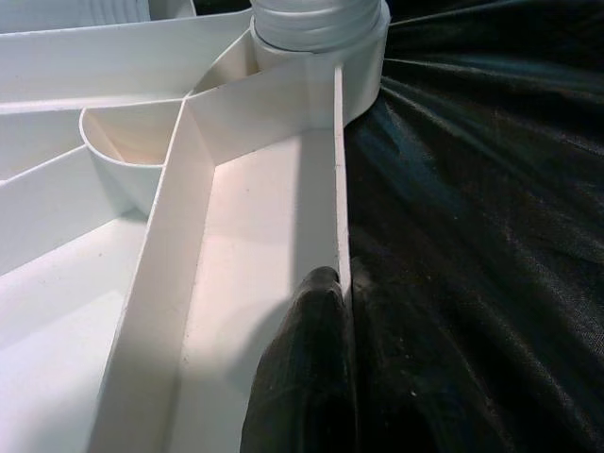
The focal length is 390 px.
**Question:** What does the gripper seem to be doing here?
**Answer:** It seems to be gripping the edge wall of a white plastic piece.

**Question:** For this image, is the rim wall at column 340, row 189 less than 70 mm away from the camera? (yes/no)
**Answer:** no

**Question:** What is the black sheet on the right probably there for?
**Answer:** Covering the surface underneath

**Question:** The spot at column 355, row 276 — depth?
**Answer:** In this image, the depth of the spot at column 355, row 276 is roughly 82 mm.

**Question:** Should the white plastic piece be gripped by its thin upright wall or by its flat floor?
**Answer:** Wall

